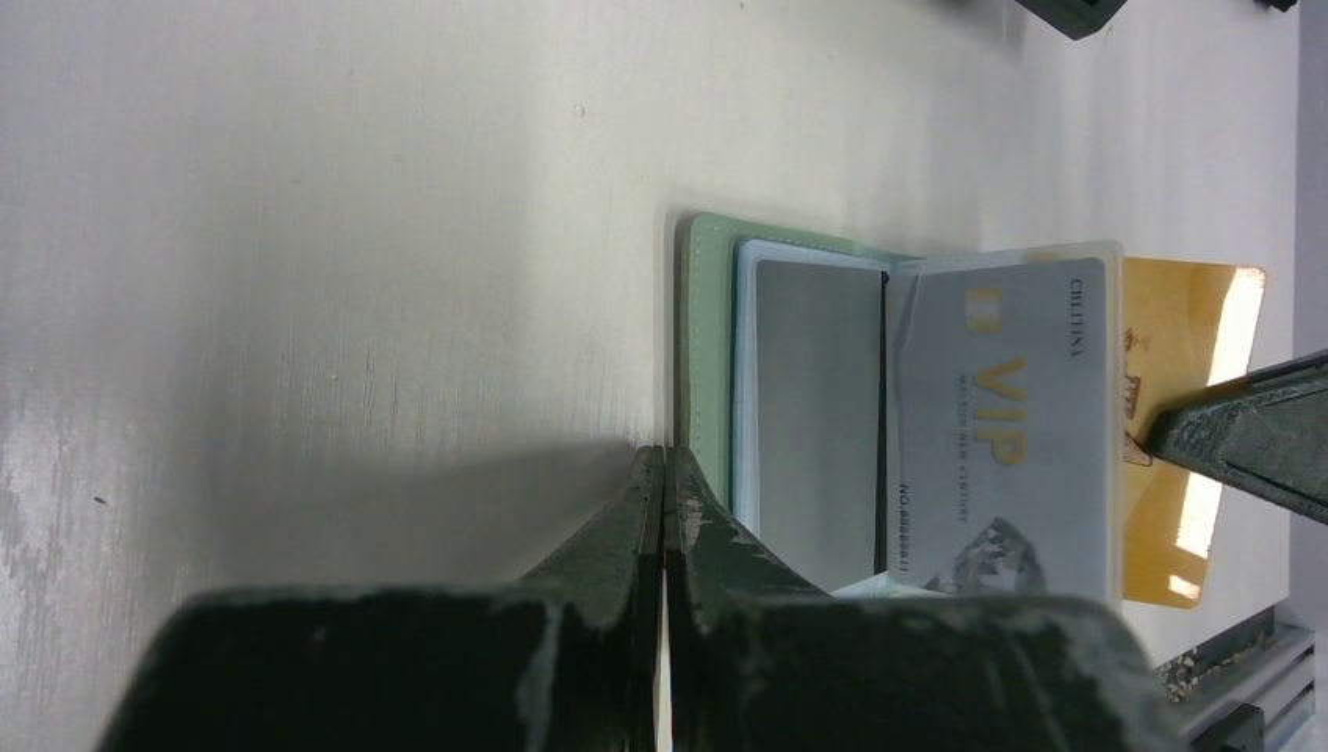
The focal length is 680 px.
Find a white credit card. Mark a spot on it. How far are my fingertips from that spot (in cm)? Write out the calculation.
Where the fingertips would meet: at (665, 462), depth ≈ 14.9 cm
White credit card: at (1003, 328), depth ≈ 16.9 cm
Forward = object depth − fingertip depth = 16.9 − 14.9 = 2.0 cm
Right of the fingertips ≈ 8.4 cm
Down from the fingertips ≈ -3.1 cm
Distance = √(forward² + right² + down²) = √(2.0² + 8.4² + (-3.1)²) = 9.2 cm
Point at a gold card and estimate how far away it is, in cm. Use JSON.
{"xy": [1192, 301], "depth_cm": 16.1}
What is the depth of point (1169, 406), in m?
0.166
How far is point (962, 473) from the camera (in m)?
0.177
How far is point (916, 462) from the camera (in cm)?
18.6
